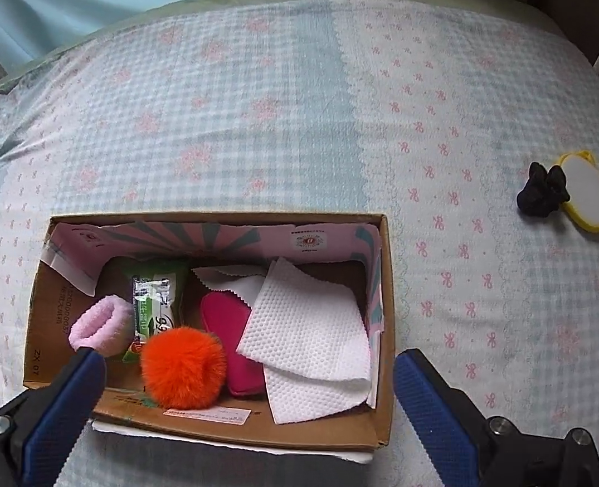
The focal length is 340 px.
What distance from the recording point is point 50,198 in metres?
0.41

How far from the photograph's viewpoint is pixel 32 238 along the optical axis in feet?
1.28

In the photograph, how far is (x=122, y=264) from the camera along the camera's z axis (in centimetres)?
34.8

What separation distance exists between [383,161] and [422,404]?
32.4cm

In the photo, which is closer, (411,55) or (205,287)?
(205,287)

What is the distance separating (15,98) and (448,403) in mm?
903

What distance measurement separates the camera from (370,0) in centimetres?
47.5

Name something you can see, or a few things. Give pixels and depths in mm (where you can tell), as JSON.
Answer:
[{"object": "open cardboard box", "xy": [383, 320], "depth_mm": 232}, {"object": "black fabric scrunchie", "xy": [543, 193]}, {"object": "bed", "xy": [246, 108], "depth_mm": 421}]

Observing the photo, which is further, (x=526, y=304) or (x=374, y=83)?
(x=374, y=83)

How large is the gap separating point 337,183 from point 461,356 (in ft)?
0.74

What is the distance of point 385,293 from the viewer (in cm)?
23.3

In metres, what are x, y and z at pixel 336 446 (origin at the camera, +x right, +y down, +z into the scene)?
(0.029, 0.133, 0.198)

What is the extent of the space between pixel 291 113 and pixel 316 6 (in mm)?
255

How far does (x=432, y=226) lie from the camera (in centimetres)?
34.8

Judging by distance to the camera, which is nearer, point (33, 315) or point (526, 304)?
point (33, 315)

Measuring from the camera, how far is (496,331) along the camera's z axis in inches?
11.91

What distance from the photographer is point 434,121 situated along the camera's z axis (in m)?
0.39

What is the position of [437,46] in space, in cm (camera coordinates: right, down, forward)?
(22.4, -30.1, 43.5)
